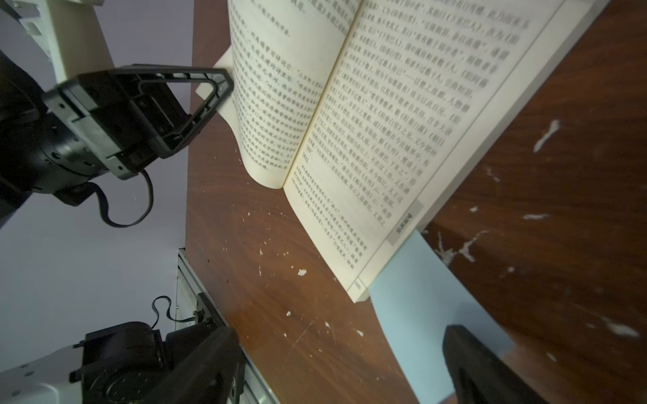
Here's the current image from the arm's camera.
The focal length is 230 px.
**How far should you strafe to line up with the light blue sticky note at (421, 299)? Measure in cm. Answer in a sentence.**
In the left-right direction, the light blue sticky note at (421, 299) is displaced from the claw by 5.3 cm right.

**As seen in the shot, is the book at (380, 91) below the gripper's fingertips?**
No.

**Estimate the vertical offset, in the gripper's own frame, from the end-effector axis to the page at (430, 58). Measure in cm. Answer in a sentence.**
The gripper's vertical error to the page at (430, 58), expressed in its own frame, is 9.9 cm up.

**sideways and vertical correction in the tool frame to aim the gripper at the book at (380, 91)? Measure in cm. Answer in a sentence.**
The sideways and vertical offset from the gripper's axis to the book at (380, 91) is 3.3 cm right and 8.3 cm up.

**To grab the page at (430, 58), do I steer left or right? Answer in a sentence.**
To bring the tool in line with the page at (430, 58), nudge it right.

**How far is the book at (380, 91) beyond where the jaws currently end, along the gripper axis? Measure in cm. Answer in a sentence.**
Along the gripper's pointing direction, the book at (380, 91) lies ahead of the fingertips by 10.2 cm.

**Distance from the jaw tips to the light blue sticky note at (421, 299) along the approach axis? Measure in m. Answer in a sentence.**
The gripper's remaining advance to be level with the light blue sticky note at (421, 299) is 0.033 m.

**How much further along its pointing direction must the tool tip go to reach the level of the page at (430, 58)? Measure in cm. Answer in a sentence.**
The forward offset of the page at (430, 58) from the gripper's fingertips along the tool axis is 8.7 cm.

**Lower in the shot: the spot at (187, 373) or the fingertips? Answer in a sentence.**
The spot at (187, 373) is lower in the shot.

